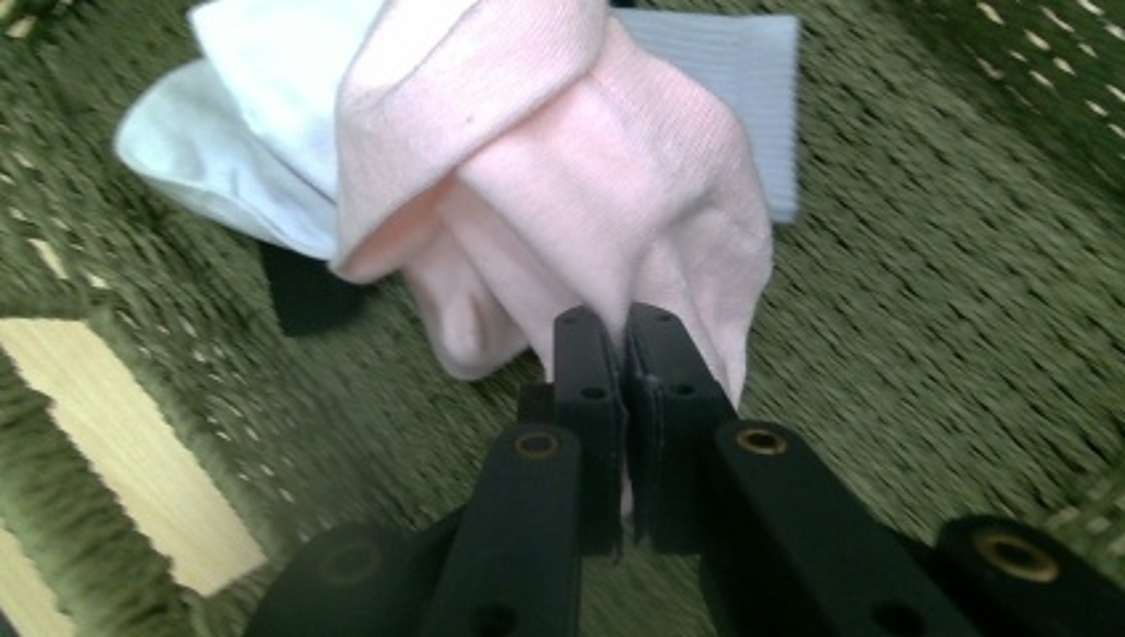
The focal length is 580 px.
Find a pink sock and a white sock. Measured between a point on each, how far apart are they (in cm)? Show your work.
Pink sock: pixel (585, 171), depth: about 11.3 cm
White sock: pixel (250, 91), depth: about 17.7 cm
Difference across the image: about 10.9 cm
Depth difference = 17.7 - 11.3 = 6.4 cm
Distance = sqrt(difference across the image^2 + depth difference^2) = sqrt(10.9^2 + 6.4^2) = 12.6 cm
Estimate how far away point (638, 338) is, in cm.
9.8
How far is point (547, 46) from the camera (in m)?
0.107
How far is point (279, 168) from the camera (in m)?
0.192
